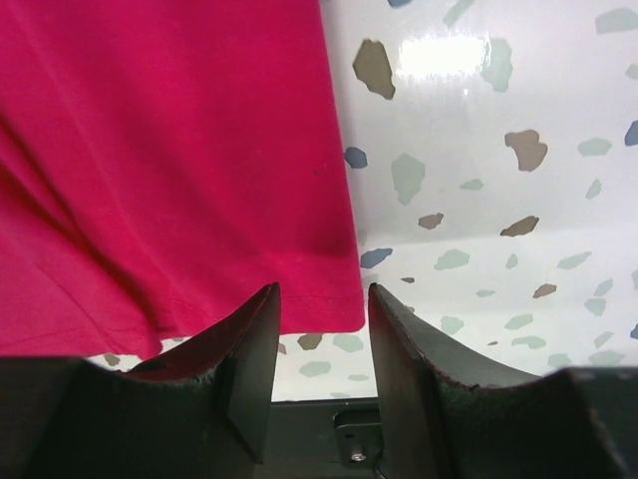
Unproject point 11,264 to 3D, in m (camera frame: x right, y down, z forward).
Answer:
(-0.140, 0.009, 0.172)

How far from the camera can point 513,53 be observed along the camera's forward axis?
12.0 cm

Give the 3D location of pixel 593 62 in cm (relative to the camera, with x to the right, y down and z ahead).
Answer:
(8.3, -5.7, 12.1)

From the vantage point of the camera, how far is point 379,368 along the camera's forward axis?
4.64 inches

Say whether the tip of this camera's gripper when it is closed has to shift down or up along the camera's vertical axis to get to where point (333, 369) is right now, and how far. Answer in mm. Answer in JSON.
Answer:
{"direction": "down", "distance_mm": 55}

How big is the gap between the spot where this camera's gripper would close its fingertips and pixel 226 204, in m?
0.051

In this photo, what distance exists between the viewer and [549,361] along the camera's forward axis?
8.82 inches

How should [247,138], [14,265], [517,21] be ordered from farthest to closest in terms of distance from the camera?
[14,265] > [247,138] > [517,21]

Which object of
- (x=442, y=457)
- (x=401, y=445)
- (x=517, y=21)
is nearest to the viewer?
(x=442, y=457)

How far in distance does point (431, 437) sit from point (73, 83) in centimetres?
14.3

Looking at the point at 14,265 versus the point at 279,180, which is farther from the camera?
the point at 14,265

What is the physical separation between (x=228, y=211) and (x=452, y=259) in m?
0.099

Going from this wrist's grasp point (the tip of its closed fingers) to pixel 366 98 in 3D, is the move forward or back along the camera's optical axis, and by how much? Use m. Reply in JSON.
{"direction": "back", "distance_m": 0.020}

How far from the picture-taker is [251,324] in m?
0.100

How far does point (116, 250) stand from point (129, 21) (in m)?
0.094

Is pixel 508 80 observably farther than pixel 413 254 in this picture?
No

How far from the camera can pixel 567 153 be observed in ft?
0.462

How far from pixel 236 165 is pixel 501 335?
16.2cm

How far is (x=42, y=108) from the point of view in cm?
13.0

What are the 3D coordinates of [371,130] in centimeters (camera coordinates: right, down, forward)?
(1.5, -4.0, 13.6)

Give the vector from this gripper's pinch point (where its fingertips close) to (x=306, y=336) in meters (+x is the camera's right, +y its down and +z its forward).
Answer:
(-0.010, 0.031, 0.060)

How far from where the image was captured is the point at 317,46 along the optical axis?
0.116m

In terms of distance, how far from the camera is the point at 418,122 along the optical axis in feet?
0.441

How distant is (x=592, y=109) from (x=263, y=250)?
0.429ft

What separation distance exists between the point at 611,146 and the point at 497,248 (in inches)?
2.20

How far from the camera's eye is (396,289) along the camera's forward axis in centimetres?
18.7

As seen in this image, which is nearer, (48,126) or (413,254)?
(48,126)
